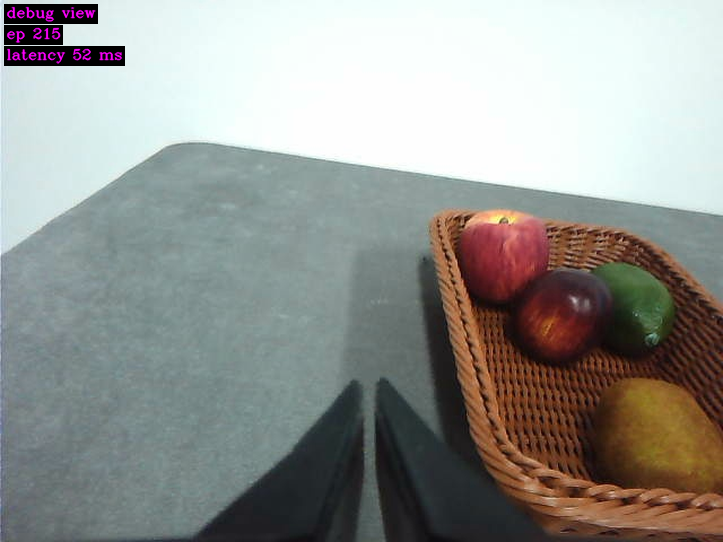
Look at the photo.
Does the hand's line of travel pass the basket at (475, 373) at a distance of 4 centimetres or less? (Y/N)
N.

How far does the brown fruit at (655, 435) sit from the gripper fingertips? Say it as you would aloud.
Nineteen centimetres.

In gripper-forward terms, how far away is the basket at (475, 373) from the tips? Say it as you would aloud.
Twelve centimetres.

